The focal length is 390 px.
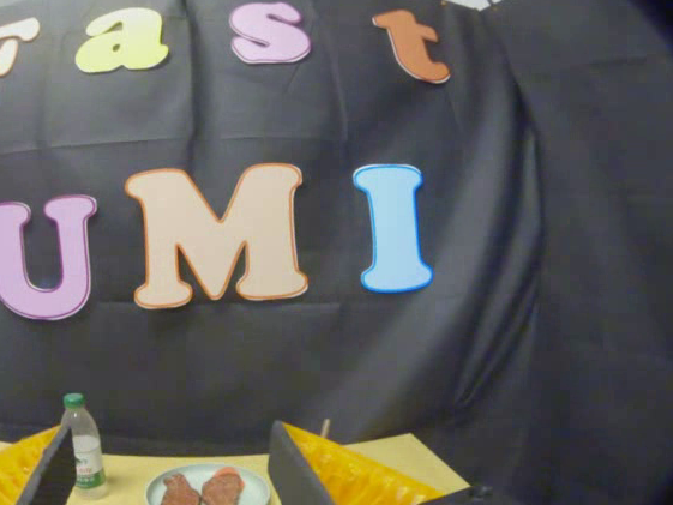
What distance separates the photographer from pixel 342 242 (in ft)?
2.534

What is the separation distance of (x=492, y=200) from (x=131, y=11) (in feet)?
3.092

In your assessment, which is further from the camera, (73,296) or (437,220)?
(437,220)

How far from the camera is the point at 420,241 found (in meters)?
0.809

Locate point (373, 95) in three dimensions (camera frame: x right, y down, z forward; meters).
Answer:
(0.109, -0.378, 0.791)

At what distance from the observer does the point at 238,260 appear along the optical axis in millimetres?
723

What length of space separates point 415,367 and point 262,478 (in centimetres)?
40.4

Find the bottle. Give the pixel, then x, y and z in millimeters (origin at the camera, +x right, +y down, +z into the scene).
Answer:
[83,448], at (-353, 347, 432)

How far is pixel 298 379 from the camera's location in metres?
0.760

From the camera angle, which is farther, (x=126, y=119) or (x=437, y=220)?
(x=437, y=220)

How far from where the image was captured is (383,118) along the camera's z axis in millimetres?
797

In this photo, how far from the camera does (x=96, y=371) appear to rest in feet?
2.149

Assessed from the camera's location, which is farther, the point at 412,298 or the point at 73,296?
the point at 412,298

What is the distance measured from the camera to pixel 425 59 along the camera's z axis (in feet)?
2.761

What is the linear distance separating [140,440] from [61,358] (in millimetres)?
277

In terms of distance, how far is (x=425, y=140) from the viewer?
2.694ft

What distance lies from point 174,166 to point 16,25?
0.684 m

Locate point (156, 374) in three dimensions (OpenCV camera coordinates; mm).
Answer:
(-346, 285, 689)
